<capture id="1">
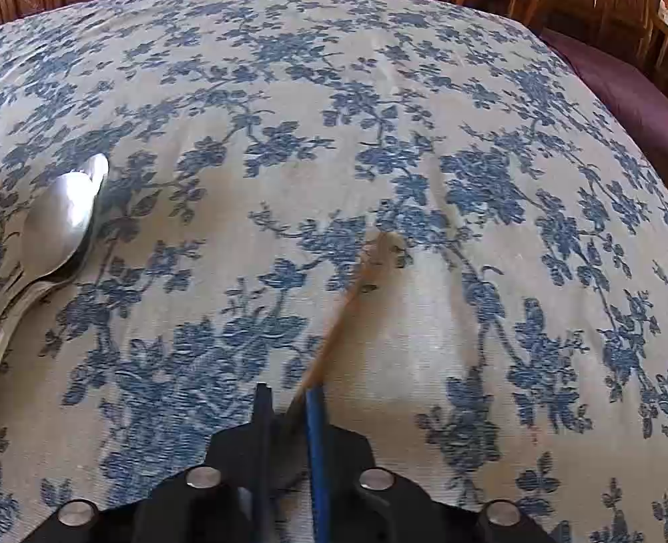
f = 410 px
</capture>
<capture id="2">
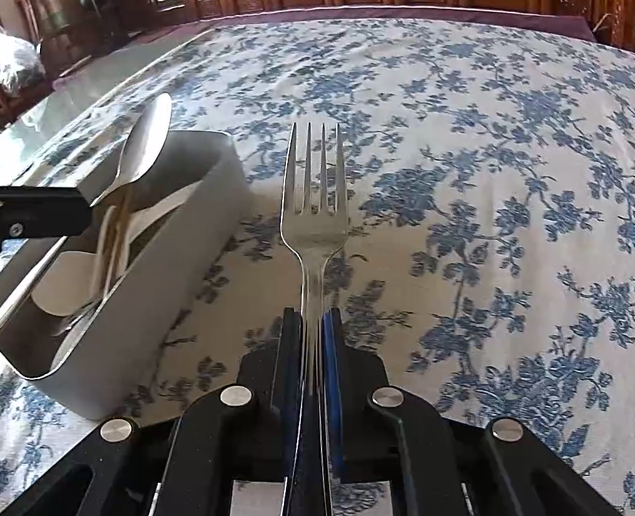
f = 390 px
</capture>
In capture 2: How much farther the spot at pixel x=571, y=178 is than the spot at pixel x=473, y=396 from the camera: 8.0 cm.
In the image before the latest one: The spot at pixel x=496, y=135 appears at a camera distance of 24.9 cm.
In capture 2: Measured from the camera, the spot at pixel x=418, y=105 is 34.6 cm away.
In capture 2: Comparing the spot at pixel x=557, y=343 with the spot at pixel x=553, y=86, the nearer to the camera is the spot at pixel x=557, y=343.
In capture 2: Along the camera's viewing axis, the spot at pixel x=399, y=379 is 18.0 cm out.
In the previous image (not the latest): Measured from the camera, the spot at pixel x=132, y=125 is 22.4 cm away.
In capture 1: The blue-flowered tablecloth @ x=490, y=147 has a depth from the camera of 23.9 cm.
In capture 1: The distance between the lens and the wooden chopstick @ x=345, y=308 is 15.4 cm.
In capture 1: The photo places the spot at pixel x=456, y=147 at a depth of 23.3 cm.
